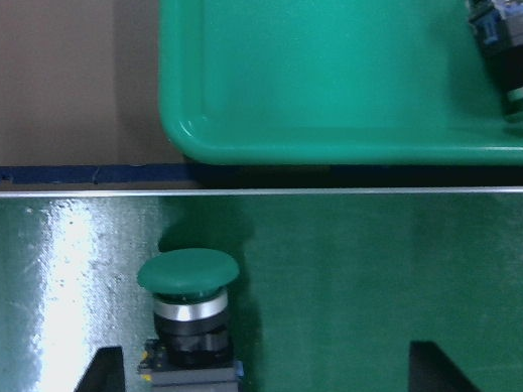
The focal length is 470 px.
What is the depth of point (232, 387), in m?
0.179
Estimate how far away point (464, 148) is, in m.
0.242
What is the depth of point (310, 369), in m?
0.201
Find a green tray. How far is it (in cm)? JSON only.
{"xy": [308, 53], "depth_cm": 26.0}
